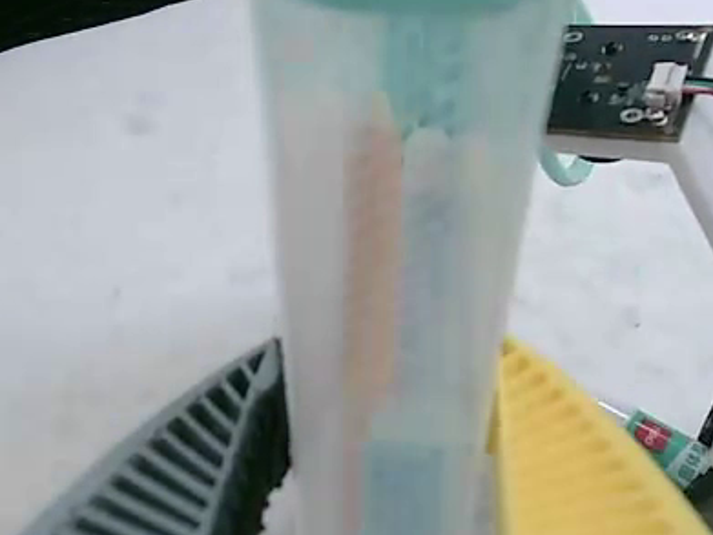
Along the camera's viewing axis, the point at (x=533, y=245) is 31.4 cm out.
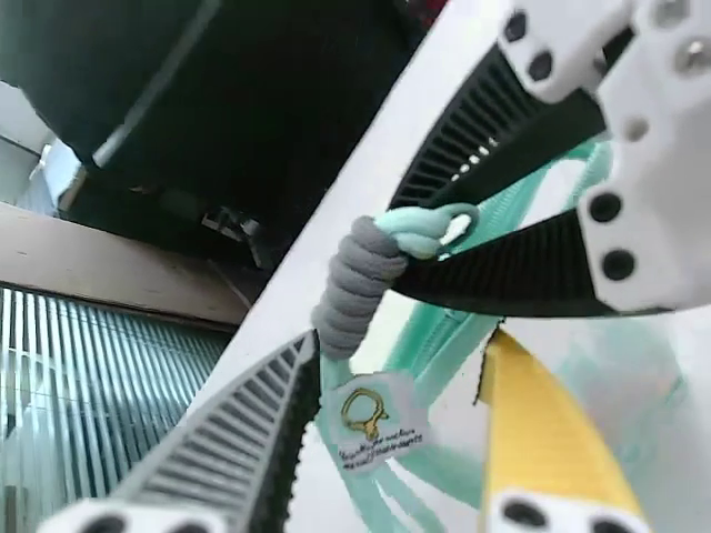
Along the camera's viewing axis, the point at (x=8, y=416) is 78.2 cm out.
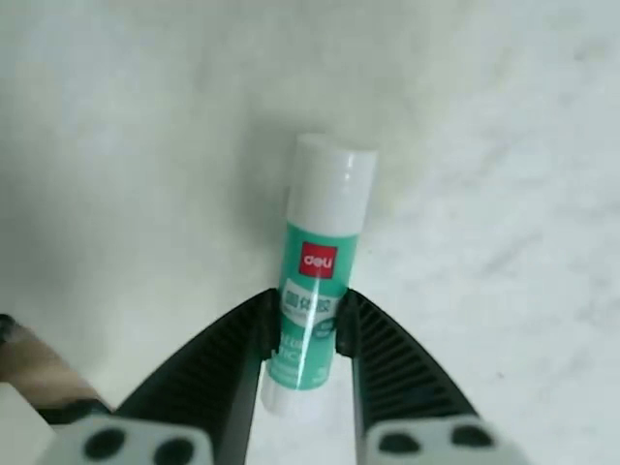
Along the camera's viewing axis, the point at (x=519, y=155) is 13.7 cm out.
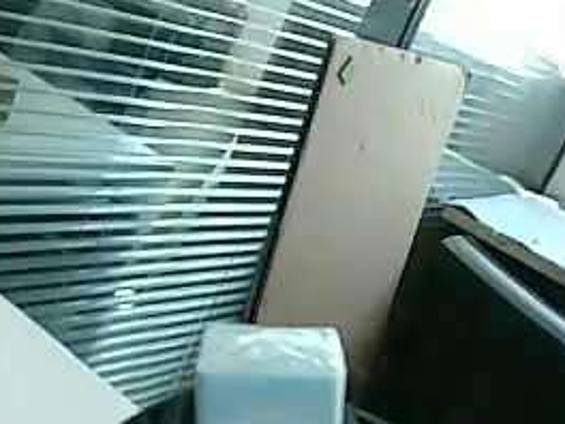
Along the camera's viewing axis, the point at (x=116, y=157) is 109.8 cm out.
